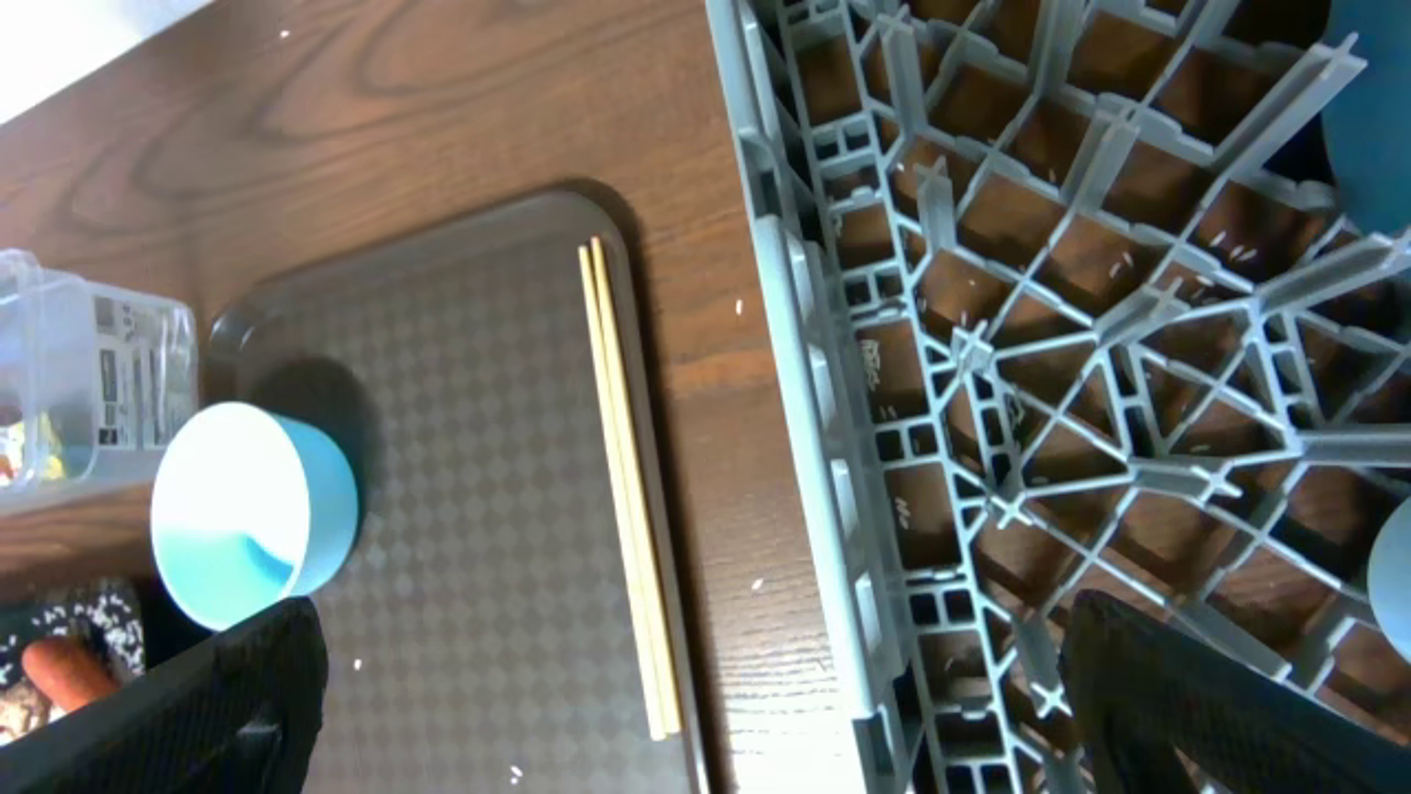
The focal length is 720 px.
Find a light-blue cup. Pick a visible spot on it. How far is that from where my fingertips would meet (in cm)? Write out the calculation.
Where the fingertips would meet: at (697, 656), depth ≈ 9.5 cm
Light-blue cup: at (256, 488), depth ≈ 42.6 cm
Forward = object depth − fingertip depth = 42.6 − 9.5 = 33.1 cm
Right of the fingertips ≈ -26.5 cm
Down from the fingertips ≈ 2.2 cm
Straight-line distance = √(forward² + right² + down²) = √(33.1² + (-26.5)² + 2.2²) = 42.5 cm
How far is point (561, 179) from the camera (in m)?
0.38
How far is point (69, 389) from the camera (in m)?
0.39
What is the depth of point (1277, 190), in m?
0.25
